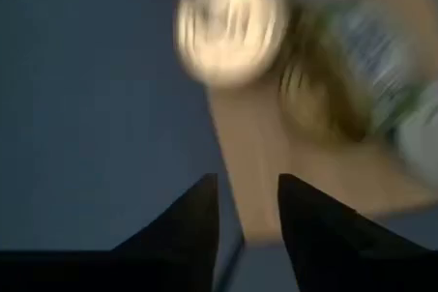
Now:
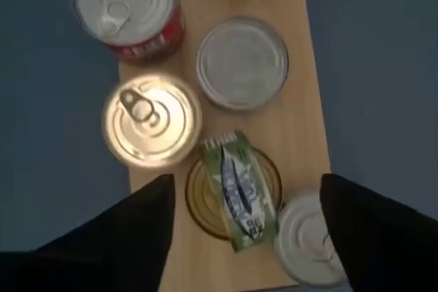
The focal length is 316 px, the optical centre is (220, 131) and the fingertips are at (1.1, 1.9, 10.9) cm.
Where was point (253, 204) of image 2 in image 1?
[392, 48]
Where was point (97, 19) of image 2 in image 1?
out of view
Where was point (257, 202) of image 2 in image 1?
[395, 48]
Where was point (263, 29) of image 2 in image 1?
out of view
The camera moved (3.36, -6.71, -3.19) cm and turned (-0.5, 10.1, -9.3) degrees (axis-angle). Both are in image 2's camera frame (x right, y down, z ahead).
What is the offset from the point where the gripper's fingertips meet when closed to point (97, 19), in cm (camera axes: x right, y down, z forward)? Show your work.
Match in image 1: out of view, so can't triangulate
Depth ≈ 25.7 cm
Right of the camera ≈ -10.2 cm
Down from the camera ≈ -9.2 cm
From the fingertips = (right, down, depth) - fingertips = (-10.2, -9.2, 25.7) - (1.1, 1.9, 10.9) = (-11.3, -11.1, 14.8) cm
Between the fingers? no
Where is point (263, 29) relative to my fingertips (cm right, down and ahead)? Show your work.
Match in image 1: out of view, so can't triangulate
Depth ≈ 27.0 cm
Right of the camera = (x - centre x) * depth / focal length = (263 - 220) * 27.0 / 316 = 3.7 cm
Down from the camera = (y - centre y) * depth / focal length = (29 - 131) * 27.0 / 316 = -8.7 cm
From the fingertips = (right, down, depth) - fingertips = (3.7, -8.7, 27.0) - (1.1, 1.9, 10.9) = (2.6, -10.6, 16.1) cm
Between the fingers? no
